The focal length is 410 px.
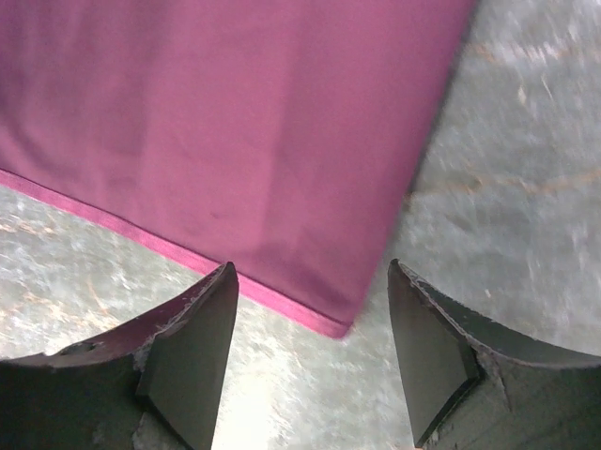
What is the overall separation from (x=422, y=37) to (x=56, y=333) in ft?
0.87

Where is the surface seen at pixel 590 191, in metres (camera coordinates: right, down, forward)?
(0.103, -0.012, 0.139)

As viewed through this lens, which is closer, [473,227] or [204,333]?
[204,333]

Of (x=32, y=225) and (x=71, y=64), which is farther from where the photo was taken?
(x=32, y=225)

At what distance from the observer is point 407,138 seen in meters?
0.16

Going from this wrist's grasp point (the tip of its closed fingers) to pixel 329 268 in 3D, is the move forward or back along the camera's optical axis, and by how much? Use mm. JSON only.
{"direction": "forward", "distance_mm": 32}

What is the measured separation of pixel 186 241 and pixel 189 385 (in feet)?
0.39

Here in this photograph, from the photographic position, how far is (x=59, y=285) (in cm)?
24.9

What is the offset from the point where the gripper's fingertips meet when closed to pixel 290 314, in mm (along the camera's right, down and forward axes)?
(-9, 24, 40)

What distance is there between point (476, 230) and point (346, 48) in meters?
0.09

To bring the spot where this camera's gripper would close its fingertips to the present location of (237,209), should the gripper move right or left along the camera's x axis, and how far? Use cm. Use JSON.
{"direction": "left", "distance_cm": 3.4}

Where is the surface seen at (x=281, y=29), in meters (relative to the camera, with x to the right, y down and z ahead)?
(-0.008, -0.082, 0.170)

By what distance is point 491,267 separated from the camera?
15.6 cm

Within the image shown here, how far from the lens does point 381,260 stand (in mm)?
172

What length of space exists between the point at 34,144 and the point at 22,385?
230 mm

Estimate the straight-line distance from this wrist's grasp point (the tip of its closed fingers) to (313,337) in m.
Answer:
0.06

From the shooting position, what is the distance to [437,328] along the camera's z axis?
0.09 m

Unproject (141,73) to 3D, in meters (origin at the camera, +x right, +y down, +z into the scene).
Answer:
(-0.077, -0.073, 0.199)

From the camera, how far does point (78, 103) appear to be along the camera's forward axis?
0.22 meters

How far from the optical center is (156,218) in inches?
8.31

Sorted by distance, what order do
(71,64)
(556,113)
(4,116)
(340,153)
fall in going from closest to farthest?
(556,113) → (340,153) → (71,64) → (4,116)

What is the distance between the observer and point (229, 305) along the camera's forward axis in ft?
0.45

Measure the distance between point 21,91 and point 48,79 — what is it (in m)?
0.02

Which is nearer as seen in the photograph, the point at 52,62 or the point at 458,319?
the point at 458,319

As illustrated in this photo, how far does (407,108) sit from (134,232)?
15.1 centimetres

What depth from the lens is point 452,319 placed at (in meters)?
0.09

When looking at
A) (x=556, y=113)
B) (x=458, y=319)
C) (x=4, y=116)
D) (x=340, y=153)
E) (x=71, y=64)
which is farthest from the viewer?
(x=4, y=116)
